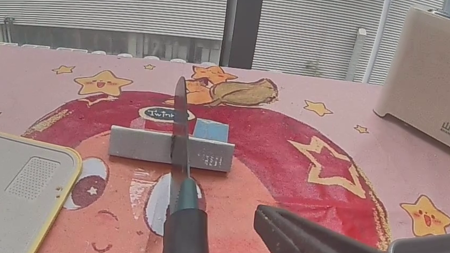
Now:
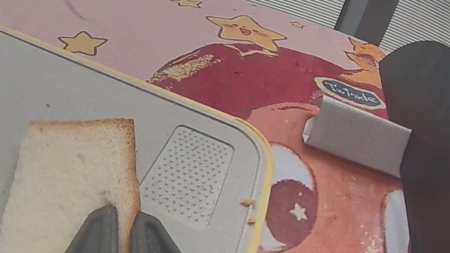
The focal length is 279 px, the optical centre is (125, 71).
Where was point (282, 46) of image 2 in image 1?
[125, 90]
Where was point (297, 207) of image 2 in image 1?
[92, 188]
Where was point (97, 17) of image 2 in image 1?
out of view
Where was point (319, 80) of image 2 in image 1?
[143, 110]
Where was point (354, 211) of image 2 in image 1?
[131, 186]
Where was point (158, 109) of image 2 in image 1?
[23, 150]
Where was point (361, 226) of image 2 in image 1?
[133, 194]
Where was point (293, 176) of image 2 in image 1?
[95, 173]
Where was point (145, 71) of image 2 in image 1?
[21, 129]
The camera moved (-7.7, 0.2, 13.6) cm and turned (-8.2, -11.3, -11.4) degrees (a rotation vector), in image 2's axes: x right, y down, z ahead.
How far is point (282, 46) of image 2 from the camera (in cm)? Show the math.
Same point in image 1: (125, 90)
Lens distortion: too large to triangulate
Estimated depth ≈ 24.8 cm
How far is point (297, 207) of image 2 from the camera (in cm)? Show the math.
Same point in image 1: (92, 188)
Lens distortion: too large to triangulate
Estimated depth ≈ 10.7 cm
